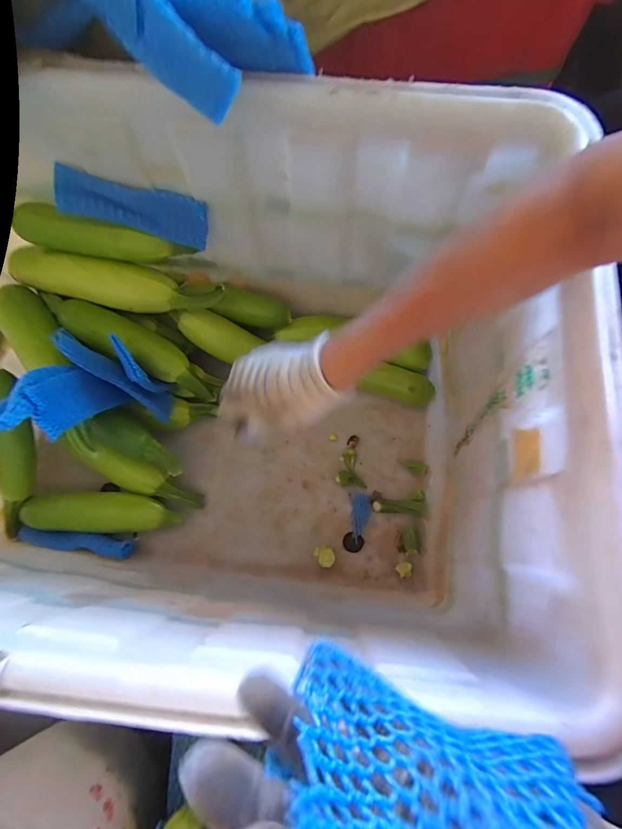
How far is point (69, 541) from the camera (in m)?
0.561
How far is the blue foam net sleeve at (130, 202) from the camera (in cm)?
48.5
